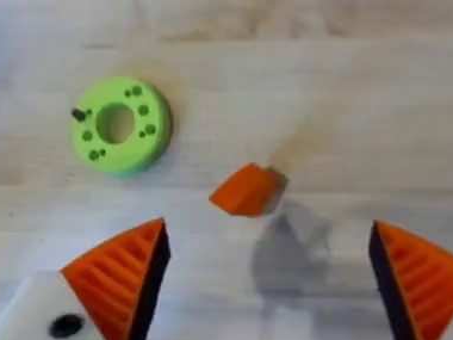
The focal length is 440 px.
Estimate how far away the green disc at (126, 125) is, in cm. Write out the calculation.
Actual span ~ 9.0 cm
Endpoints: (72, 125), (171, 125)
Apparent span = 171 - 72 = 99 px
Depth = focal length * actual span / apparent span = 440 * 9.0 / 99 = 40.0 cm
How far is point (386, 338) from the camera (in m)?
0.355
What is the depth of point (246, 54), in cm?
39.0
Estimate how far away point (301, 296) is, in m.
0.369
